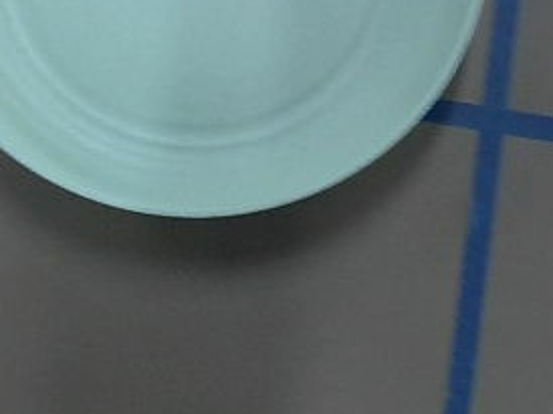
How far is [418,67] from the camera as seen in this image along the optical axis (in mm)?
361

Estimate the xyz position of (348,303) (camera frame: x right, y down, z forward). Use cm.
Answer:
(2.9, 3.9, 37.3)

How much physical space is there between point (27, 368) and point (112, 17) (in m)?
0.15

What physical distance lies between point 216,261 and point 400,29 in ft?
0.39

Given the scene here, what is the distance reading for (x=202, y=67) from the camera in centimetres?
37.7

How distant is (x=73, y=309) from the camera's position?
0.38 meters

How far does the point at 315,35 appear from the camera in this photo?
377 millimetres

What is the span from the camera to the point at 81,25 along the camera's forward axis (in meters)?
0.38

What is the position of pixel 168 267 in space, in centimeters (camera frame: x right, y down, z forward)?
(-4.4, 2.4, 37.5)

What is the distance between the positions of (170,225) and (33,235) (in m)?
0.06

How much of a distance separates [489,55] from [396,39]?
41 mm

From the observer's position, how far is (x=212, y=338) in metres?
0.37

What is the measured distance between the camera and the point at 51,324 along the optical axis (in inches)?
14.75

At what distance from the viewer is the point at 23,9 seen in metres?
0.38

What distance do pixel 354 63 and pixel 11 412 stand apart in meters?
0.20

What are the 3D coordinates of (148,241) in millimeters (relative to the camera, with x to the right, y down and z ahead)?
(-52, 14, 377)

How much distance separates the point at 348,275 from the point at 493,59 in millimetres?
107

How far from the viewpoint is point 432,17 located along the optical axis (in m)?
0.36
